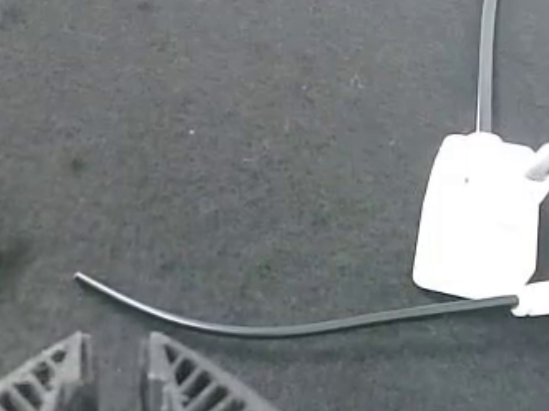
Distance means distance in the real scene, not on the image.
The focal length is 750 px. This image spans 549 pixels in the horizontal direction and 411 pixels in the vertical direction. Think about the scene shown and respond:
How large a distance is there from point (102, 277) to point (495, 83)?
155mm

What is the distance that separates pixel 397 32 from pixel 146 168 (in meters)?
0.111

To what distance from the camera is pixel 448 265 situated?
230 mm

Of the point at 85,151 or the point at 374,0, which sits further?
the point at 374,0

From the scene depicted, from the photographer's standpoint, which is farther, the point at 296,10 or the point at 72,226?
the point at 296,10

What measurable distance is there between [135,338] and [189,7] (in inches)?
5.74

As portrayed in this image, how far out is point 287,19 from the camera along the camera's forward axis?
29.7 cm

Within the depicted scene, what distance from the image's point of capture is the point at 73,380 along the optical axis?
11.7cm

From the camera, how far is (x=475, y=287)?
0.227 meters

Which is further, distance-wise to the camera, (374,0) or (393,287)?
(374,0)

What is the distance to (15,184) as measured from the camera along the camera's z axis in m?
0.239

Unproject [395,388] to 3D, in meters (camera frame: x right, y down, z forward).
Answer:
(0.032, 0.049, 0.207)

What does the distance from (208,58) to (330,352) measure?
12.4 centimetres

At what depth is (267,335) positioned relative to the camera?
21.3 cm

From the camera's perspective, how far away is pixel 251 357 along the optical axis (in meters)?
0.209

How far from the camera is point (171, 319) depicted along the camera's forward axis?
213mm

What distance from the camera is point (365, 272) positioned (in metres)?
0.229

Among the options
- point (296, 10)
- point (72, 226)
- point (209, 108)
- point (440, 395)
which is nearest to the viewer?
point (440, 395)

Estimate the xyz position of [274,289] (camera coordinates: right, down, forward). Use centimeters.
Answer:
(0.0, 2.5, 22.3)

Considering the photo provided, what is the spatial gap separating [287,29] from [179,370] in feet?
0.633

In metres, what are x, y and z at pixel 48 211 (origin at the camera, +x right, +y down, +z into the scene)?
(-0.072, 0.002, 0.234)

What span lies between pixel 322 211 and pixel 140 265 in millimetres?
60

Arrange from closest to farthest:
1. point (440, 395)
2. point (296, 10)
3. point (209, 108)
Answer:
point (440, 395) → point (209, 108) → point (296, 10)
